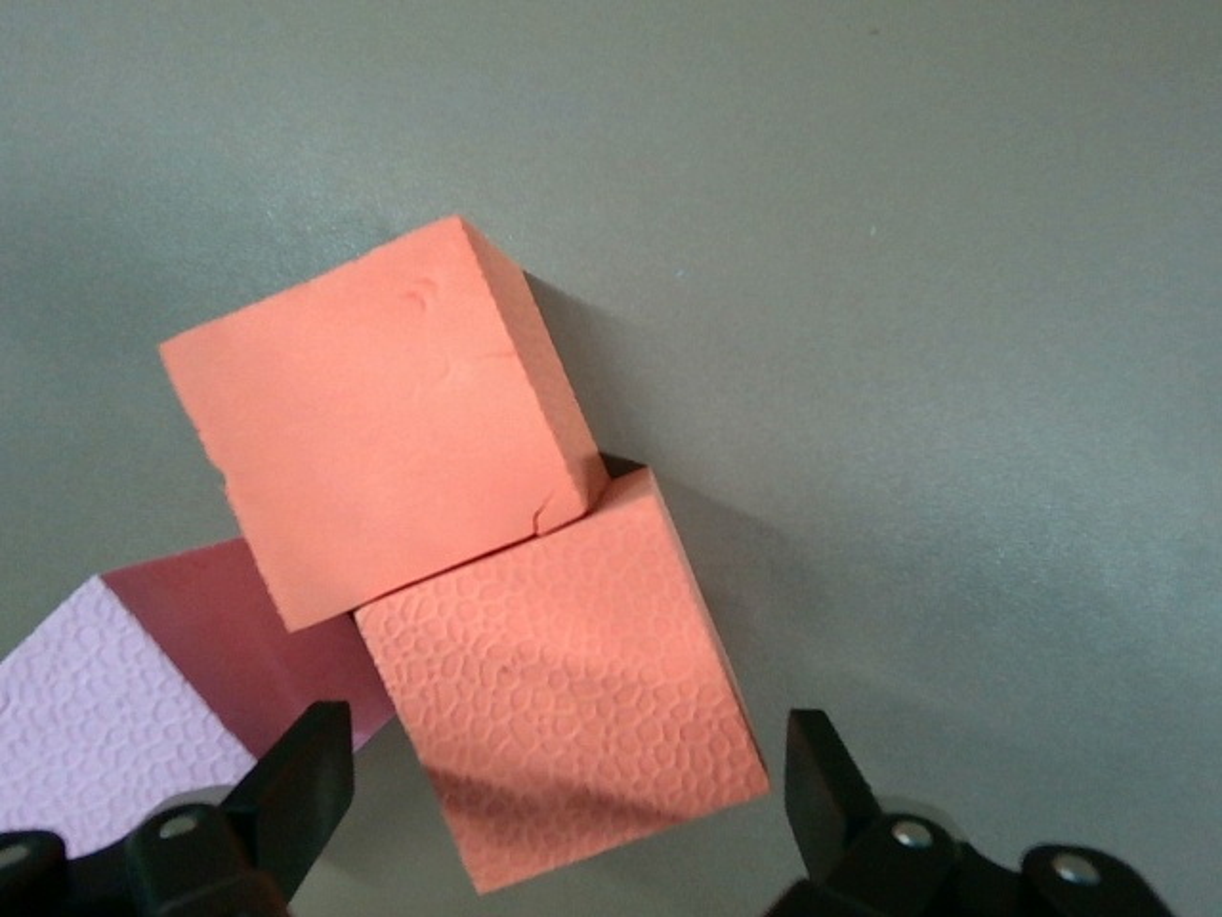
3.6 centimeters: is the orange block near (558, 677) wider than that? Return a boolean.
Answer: true
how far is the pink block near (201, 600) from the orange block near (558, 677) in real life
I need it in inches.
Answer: 3.0 inches
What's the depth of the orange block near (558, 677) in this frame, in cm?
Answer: 13.3 centimeters
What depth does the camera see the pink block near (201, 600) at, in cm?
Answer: 15.0 centimeters
